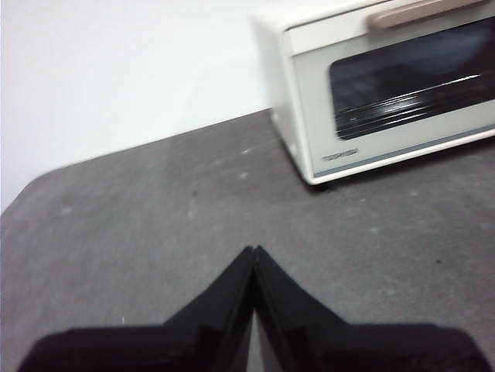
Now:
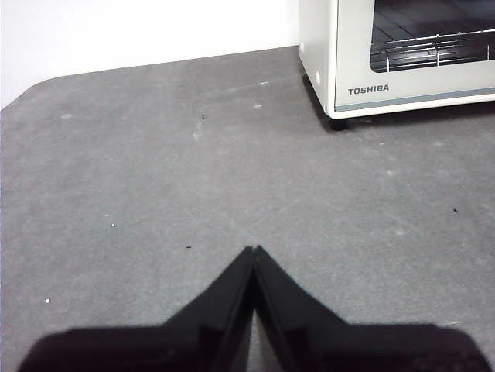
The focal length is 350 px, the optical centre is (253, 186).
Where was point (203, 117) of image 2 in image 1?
[195, 194]
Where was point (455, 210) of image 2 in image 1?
[438, 261]
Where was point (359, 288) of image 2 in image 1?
hidden
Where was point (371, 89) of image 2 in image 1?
[342, 154]
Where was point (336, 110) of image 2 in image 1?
[315, 176]
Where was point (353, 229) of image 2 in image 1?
[348, 294]
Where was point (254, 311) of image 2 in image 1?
on the gripper
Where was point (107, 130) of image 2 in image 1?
[107, 220]
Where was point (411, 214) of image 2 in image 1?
[399, 270]
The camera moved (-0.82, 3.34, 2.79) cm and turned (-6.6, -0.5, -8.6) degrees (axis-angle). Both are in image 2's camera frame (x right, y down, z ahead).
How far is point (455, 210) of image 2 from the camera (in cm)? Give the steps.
Match in image 1: (438, 261)
Lens distortion: small
With the camera's turn undone = (438, 261) rotated by (6.6, 0.5, 8.6) degrees = (428, 246)
Disparity in y = 246 − 210 = 36 px
Pixels from centre = 246 − 186 = 60 px
Depth = (focal length × move down − pixels from centre × move ahead) / disparity = (350 × 3.34 − 60 × 2.79) / 36 = (1169 − 167.4) / 36 = 1001.6 / 36 = 27.8 cm
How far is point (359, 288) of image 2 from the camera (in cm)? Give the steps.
Match in image 1: hidden, so can't triangulate
Depth by eye ≈ 23.5 cm
